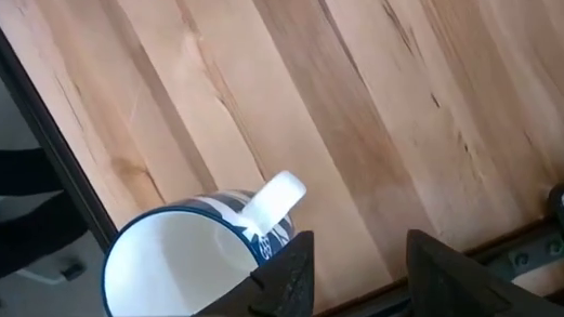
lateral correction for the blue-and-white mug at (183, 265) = Left
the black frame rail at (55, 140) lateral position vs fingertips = Left: 23 cm
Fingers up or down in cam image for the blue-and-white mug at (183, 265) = Down
